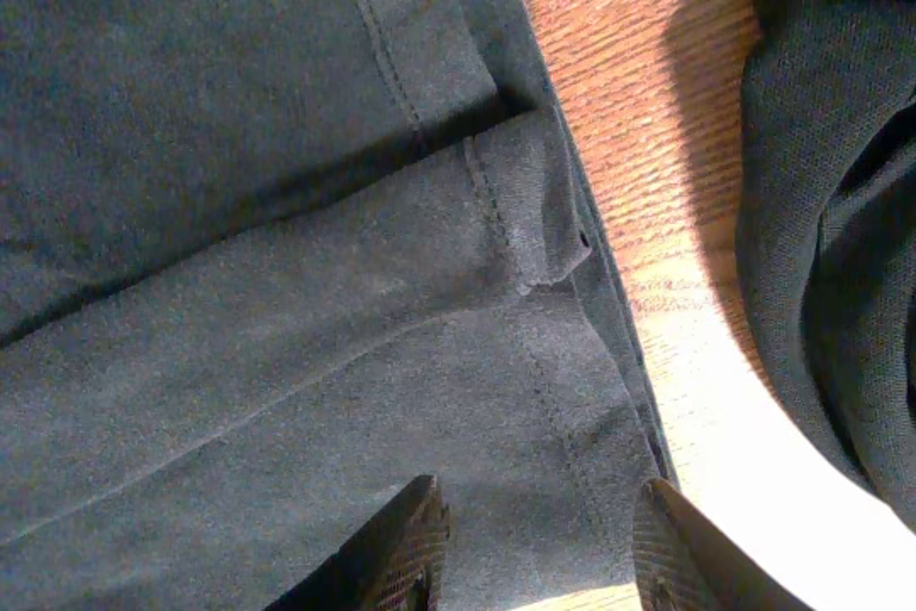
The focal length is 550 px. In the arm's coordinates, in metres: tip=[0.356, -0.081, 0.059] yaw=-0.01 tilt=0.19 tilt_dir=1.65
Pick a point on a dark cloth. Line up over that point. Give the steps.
Dark cloth: at (910, 240)
Where the gripper would land: (542, 375)
Gap right in the picture ~ 0.085 m
Gap up in the picture ~ 0.042 m
Picture right, in the arm's axes = (cos(yaw), sin(yaw)) = (cos(-0.01), sin(-0.01)) = (1.000, -0.010)
Picture up, in the arm's axes = (-sin(yaw), cos(yaw)) = (0.010, 1.000)
Move = gap right * picture right + gap up * picture up = 0.085 * (1.000, -0.010) + 0.042 * (0.010, 1.000) = (0.085, 0.041) m
New position = tip + move = (0.356, -0.081) + (0.085, 0.041) = (0.441, -0.040) m
Length of the move = sqrt(0.085**2 + 0.041**2) = 0.094 m
Already lined up (within 0.02 m)? 0.094 >= 0.02, so no
